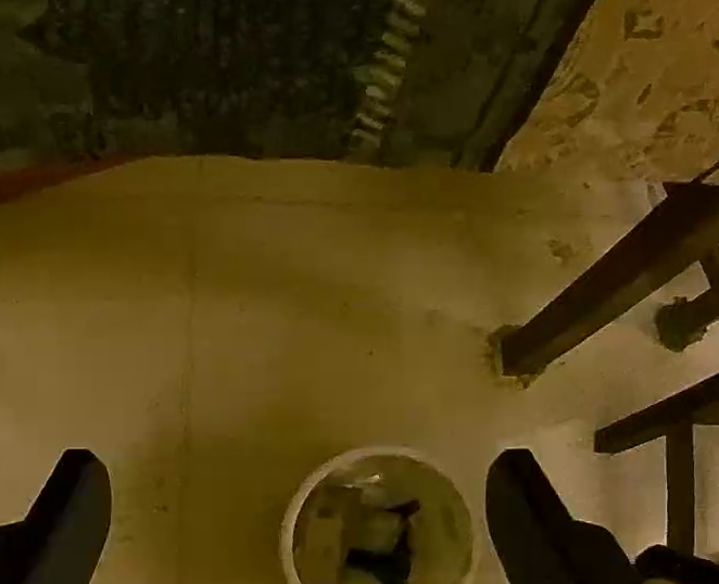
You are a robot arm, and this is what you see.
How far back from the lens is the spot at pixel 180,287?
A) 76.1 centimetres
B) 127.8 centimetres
A) 76.1 centimetres

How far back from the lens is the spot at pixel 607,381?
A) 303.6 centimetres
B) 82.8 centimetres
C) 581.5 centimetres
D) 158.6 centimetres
B) 82.8 centimetres

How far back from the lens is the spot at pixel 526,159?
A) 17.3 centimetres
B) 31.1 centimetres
B) 31.1 centimetres

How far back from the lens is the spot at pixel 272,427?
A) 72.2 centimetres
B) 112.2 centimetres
A) 72.2 centimetres

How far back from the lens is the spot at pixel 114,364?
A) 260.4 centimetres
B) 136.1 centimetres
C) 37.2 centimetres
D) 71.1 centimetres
D) 71.1 centimetres

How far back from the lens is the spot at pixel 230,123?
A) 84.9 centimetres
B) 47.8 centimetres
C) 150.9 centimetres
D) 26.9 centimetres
D) 26.9 centimetres

